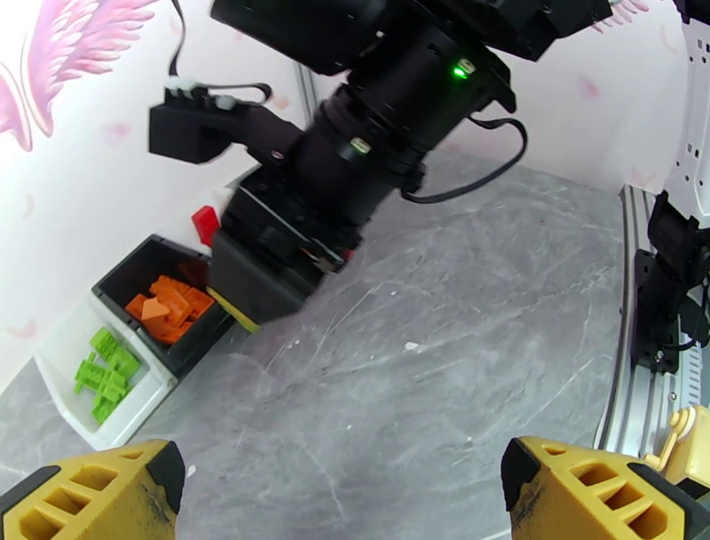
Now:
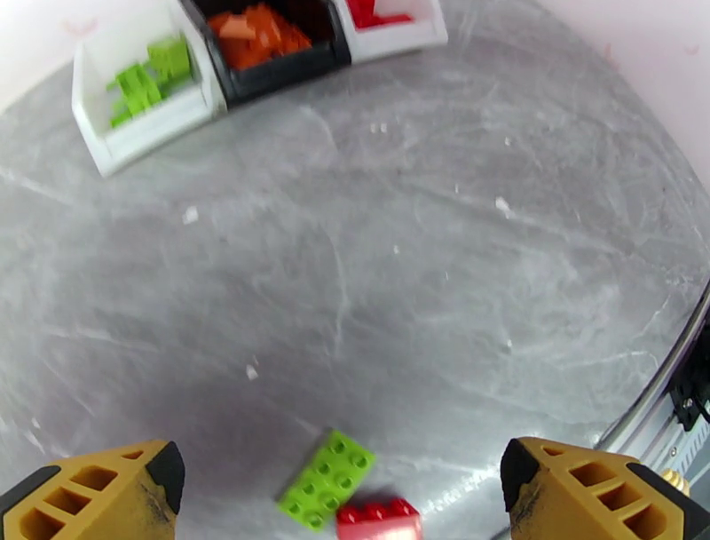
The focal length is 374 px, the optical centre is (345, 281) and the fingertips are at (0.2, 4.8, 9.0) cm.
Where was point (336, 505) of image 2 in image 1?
out of view
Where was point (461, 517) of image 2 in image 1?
out of view
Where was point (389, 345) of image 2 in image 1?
[378, 492]
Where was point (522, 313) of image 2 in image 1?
[467, 411]
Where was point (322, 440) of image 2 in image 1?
out of view
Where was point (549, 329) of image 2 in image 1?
[496, 407]
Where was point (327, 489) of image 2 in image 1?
out of view
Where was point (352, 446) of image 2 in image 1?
out of view
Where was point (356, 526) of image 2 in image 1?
out of view
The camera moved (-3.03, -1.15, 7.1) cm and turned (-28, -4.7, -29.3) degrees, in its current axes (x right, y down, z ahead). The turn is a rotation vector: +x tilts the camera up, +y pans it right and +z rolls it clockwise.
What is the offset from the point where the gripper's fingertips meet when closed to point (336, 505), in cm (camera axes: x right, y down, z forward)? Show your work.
Same point in image 1: out of view, so can't triangulate
Depth by eye ≈ 19.3 cm
Right of the camera ≈ -0.5 cm
Down from the camera ≈ 13.4 cm
Offset = (right, down, depth) − fingertips = (-0.5, 13.4, 19.3) − (0.2, 4.8, 9.0) = (-0.7, 8.6, 10.3) cm
Between the fingers? no
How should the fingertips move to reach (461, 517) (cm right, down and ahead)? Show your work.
Same point in image 1: out of view, so can't triangulate
Depth by eye ≈ 20.3 cm
Right of the camera ≈ 7.9 cm
Down from the camera ≈ 15.9 cm
Offset = (right, down, depth) − fingertips = (7.9, 15.9, 20.3) − (0.2, 4.8, 9.0) = (7.7, 11.1, 11.3) cm
Between the fingers? no
